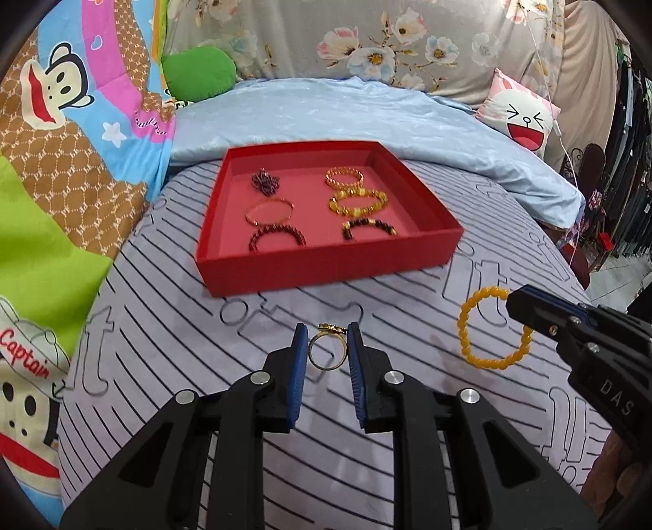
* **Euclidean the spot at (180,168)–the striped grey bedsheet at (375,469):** 51.5 centimeters.
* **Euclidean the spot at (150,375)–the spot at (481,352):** 28.2 centimeters.
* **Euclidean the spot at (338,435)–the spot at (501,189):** 54.1 centimeters.
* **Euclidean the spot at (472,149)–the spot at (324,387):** 59.5 centimeters.
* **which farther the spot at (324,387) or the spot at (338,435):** The spot at (324,387).
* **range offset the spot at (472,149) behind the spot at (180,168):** 8.7 centimeters.
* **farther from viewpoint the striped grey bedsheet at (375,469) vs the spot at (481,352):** The spot at (481,352).
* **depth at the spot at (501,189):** 42.5 centimeters.
